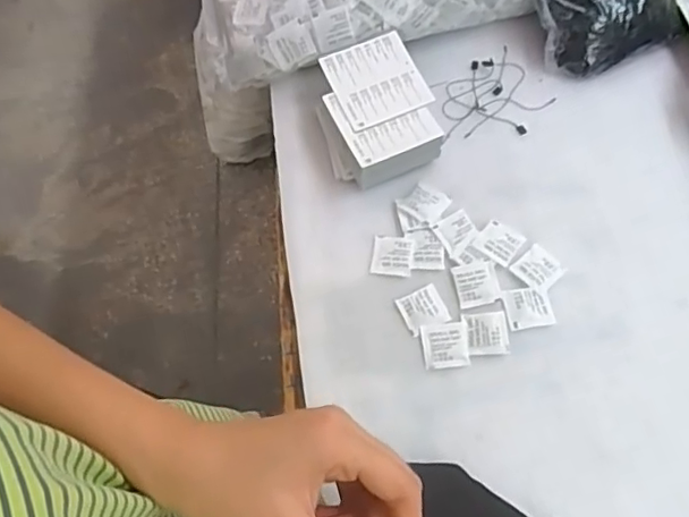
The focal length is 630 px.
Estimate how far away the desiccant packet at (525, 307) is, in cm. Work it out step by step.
Edge pixels: (505, 313), (551, 304)
True size ≈ 4.4 cm
Apparent size = √((551 − 505)² + (313 − 304)²) = 47 px
Distance from the camera = focal length × true size / apparent size = 630 × 4.4 / 47 = 59.0 cm
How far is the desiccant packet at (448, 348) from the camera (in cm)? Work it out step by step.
Edge pixels: (420, 345), (469, 345)
True size ≈ 4.4 cm
Apparent size = 469 − 420 = 49 px
Distance from the camera = focal length × true size / apparent size = 630 × 4.4 / 49 = 56.6 cm
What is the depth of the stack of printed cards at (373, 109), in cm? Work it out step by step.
Edge pixels: (348, 47), (396, 177)
True size ≈ 14.4 cm
Apparent size = √((396 − 348)² + (177 − 47)²) = 139 px
Distance from the camera = focal length × true size / apparent size = 630 × 14.4 / 139 = 65.3 cm
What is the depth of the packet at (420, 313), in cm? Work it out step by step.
Edge pixels: (401, 319), (442, 299)
True size ≈ 4.3 cm
Apparent size = √((442 − 401)² + (319 − 299)²) = 46 px
Distance from the camera = focal length × true size / apparent size = 630 × 4.3 / 46 = 58.9 cm
